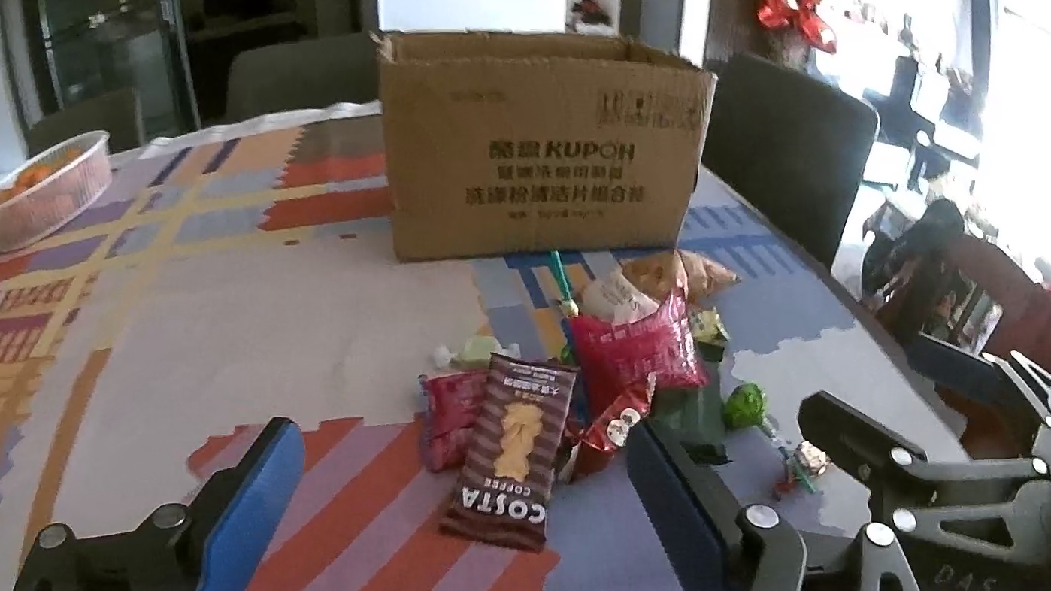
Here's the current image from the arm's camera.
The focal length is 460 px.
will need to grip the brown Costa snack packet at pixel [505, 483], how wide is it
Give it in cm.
3.9 centimetres.
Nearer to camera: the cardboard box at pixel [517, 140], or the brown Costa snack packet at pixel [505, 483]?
The brown Costa snack packet.
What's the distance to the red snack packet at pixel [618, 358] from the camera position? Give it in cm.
21.9 centimetres.
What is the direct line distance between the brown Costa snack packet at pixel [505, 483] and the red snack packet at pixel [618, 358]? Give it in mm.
83 millimetres.
